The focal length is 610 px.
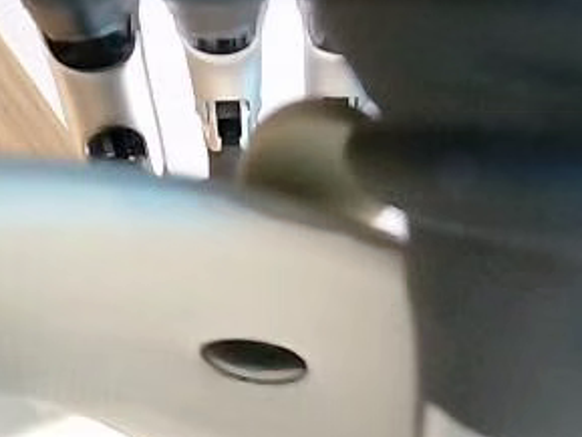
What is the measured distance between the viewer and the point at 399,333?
0.061m

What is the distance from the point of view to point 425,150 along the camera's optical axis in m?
0.051

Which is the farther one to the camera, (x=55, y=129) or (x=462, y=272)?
(x=55, y=129)

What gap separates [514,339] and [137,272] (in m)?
0.040

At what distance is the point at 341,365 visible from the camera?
66 mm

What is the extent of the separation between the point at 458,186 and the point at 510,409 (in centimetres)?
2.0

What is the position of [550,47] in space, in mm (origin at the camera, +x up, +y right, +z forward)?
(12, 19, 49)

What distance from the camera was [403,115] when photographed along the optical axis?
5.2cm

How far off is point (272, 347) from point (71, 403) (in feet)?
0.117

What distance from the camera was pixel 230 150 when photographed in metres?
0.109

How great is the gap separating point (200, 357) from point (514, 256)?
0.044 m

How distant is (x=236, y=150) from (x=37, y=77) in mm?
62

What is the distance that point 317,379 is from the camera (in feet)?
0.230

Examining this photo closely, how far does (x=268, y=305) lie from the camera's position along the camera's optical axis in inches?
2.34

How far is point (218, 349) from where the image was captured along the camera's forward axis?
73 millimetres

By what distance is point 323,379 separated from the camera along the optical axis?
0.069 metres

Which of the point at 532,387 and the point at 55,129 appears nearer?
the point at 532,387

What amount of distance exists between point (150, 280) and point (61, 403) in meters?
0.028

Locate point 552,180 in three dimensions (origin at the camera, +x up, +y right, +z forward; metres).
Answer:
(0.002, 0.016, 0.040)

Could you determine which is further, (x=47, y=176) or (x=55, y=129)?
(x=55, y=129)

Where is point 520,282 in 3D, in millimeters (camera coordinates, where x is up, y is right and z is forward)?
(-5, 17, 46)
